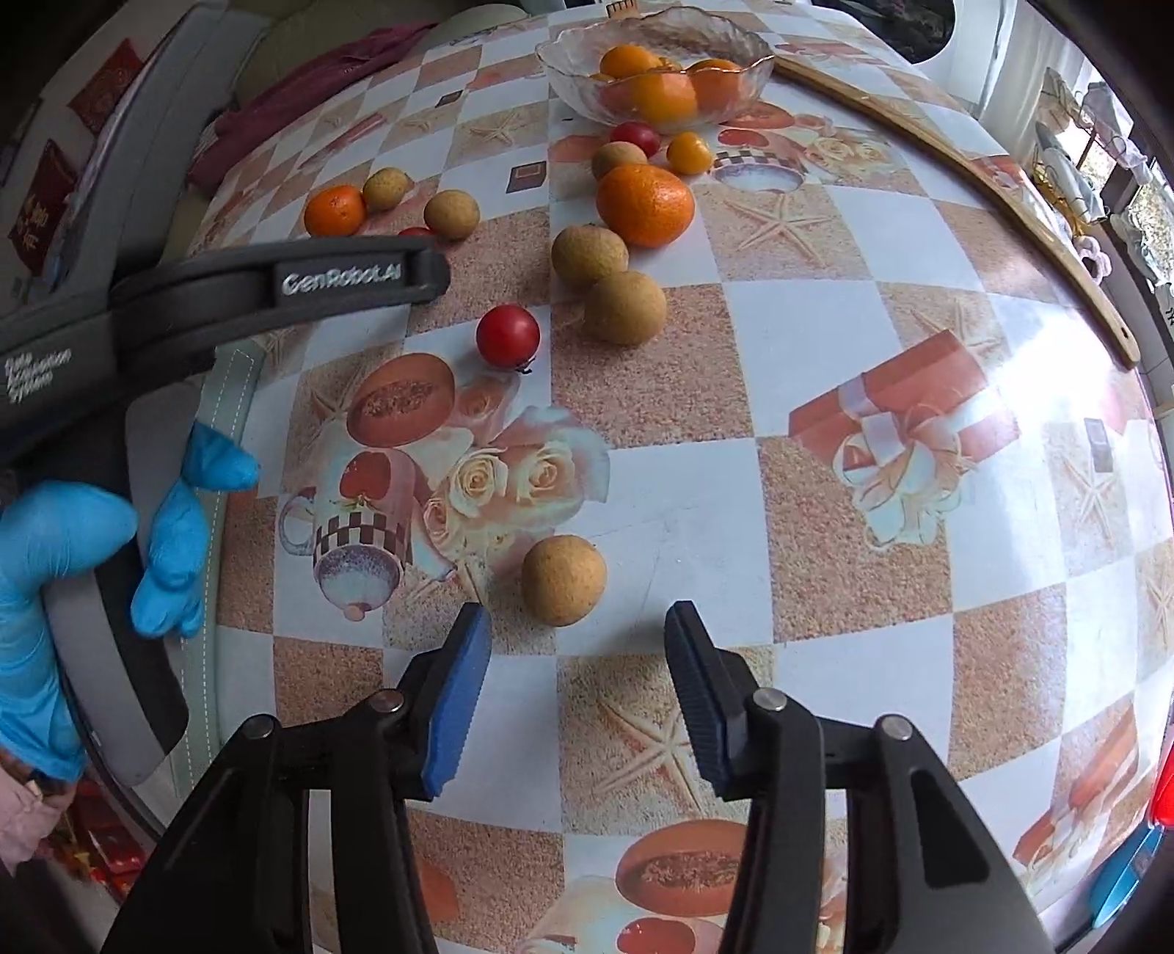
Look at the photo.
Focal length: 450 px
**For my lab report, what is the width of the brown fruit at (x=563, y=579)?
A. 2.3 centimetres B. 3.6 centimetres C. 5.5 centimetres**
A.

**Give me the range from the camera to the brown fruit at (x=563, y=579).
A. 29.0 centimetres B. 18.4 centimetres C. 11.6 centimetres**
C.

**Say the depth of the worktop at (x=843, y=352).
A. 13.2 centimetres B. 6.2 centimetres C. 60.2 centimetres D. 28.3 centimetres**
A.

